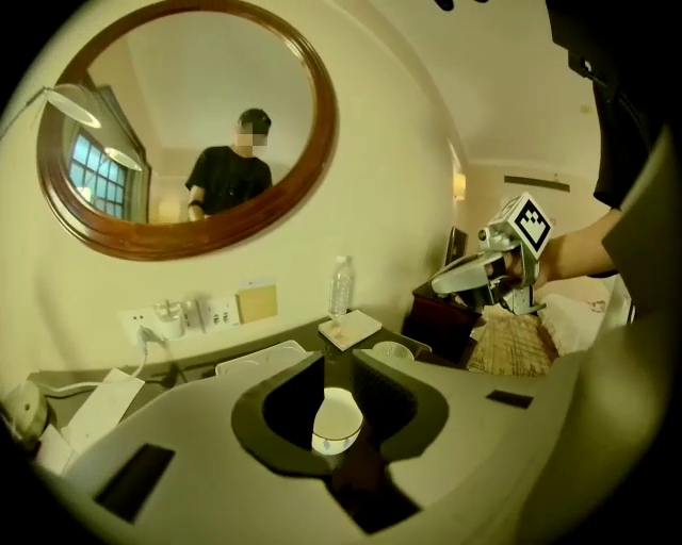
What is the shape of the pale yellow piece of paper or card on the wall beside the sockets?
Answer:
Roughly rectangular.
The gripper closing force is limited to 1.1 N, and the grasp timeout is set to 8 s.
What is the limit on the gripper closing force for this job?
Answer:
The gripper closing force is limited to 1.1 N.
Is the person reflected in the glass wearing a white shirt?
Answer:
No, the shirt is black.
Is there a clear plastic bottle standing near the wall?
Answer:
Yes, a clear plastic bottle is standing near the wall.
what's the real distance the spot at (413,165) to the white cup at (338,419)
Use cm. Reply in plain English.
Answer:
Straight line: 116.0 centimetres.
